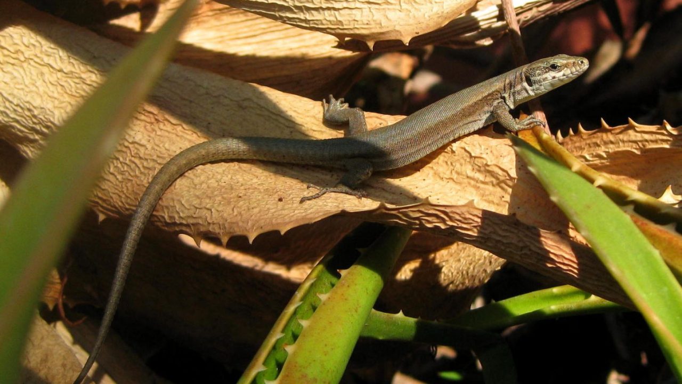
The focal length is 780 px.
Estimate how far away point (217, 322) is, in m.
0.179
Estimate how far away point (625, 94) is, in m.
0.239
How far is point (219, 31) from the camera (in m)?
0.194
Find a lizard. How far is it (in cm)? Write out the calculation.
Position in the image: (357, 149)
Edge pixels: (123, 243), (586, 58)
Size in pixels = √((586 - 123)² + (243 - 58)²) = 499 px
Physical size ≈ 12.2 cm
Depth = focal length × physical size / size in pixels = 780 × 12.2 / 499 = 19.1 cm
